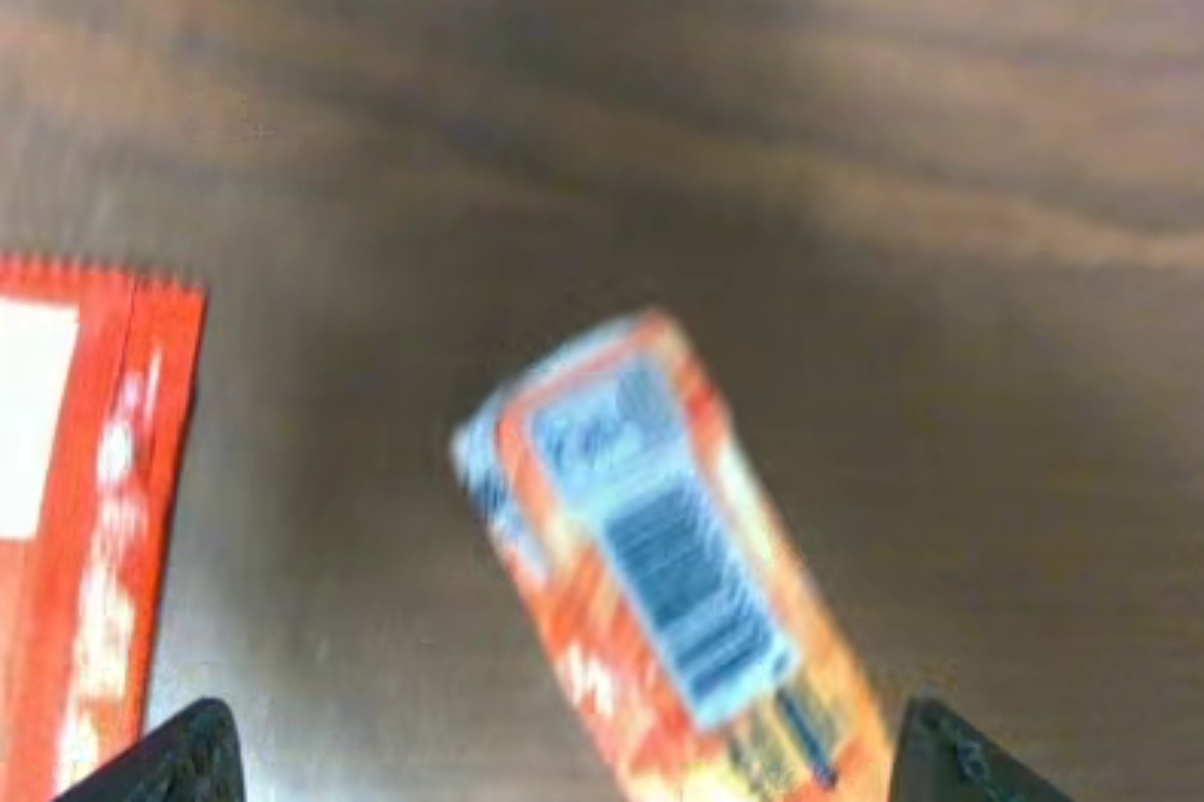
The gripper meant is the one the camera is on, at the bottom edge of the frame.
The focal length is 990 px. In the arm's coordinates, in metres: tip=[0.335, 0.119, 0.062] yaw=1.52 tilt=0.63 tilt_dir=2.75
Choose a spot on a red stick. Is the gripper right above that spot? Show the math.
Red stick: at (53, 602)
Spot straight below the gripper: (450, 704)
Gap right in the image ≈ -0.063 m
Gap up in the image ≈ 0.017 m
Image right, in the arm's axes = (cos(yaw), sin(yaw)) = (cos(1.52), sin(1.52)) = (0.051, 0.999)
Image up, in the arm's axes = (-sin(yaw), cos(yaw)) = (-0.999, 0.051)
Move = gap right · image right + gap up · image up = -0.063 · (0.051, 0.999) + 0.017 · (-0.999, 0.051) = (-0.020, -0.062) m
New position = tip + move = (0.335, 0.119) + (-0.020, -0.062) = (0.315, 0.057) m
Length of the move = √((-0.020)² + (-0.062)²) = 0.065 m
Lined up (within 0.02 m)? 0.065 ≥ 0.02, so no
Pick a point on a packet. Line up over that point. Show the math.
Packet: at (687, 611)
Spot straight below the gripper: (450, 704)
Gap right in the image ≈ 0.022 m
Gap up in the image ≈ 0.017 m
Image right, in the arm's axes = (cos(yaw), sin(yaw)) = (cos(1.52), sin(1.52)) = (0.051, 0.999)
Image up, in the arm's axes = (-sin(yaw), cos(yaw)) = (-0.999, 0.051)
Move = gap right · image right + gap up · image up = 0.022 · (0.051, 0.999) + 0.017 · (-0.999, 0.051) = (-0.016, 0.023) m
New position = tip + move = (0.335, 0.119) + (-0.016, 0.023) = (0.319, 0.142) m
Length of the move = √((-0.016)² + 0.023²) = 0.028 m
Lined up to begin with (within 0.02 m)? 0.028 ≥ 0.02, so no
